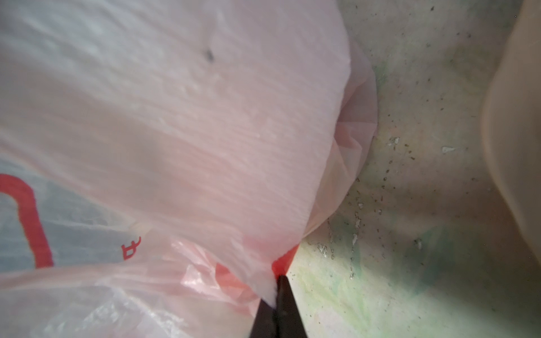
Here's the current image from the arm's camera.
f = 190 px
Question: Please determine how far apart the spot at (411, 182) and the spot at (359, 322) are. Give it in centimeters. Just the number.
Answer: 10.7

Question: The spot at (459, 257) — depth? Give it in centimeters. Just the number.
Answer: 12.3

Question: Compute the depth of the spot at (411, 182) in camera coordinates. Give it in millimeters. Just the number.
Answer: 134

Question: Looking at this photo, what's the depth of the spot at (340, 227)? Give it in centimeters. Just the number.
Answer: 15.3

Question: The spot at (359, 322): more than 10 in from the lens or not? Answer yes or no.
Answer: no

